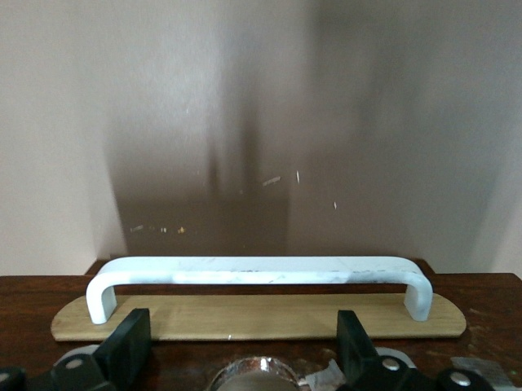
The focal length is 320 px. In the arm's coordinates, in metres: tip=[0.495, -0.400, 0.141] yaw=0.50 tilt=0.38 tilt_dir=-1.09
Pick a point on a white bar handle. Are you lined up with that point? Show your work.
White bar handle: at (262, 270)
Where the gripper would land: (252, 193)
Error right in the picture ~ 0.010 m
Error up in the picture ~ 0.012 m, after correcting for the viewing angle (in raw pixels, the point is below the landing spot)
Picture right, in the arm's axes = (cos(yaw), sin(yaw)) = (cos(0.50), sin(0.50)) = (0.878, 0.479)
Picture up, in the arm's axes = (-sin(yaw), cos(yaw)) = (-0.479, 0.878)
Move = error right * picture right + error up * picture up = 0.010 * (0.878, 0.479) + 0.012 * (-0.479, 0.878) = (0.003, 0.015) m
New position = tip + move = (0.495, -0.400) + (0.003, 0.015) = (0.498, -0.385) m
Length of the move = sqrt(0.003**2 + 0.015**2) = 0.015 m
Lined up (within 0.02 m)? 0.015 < 0.02, so yes
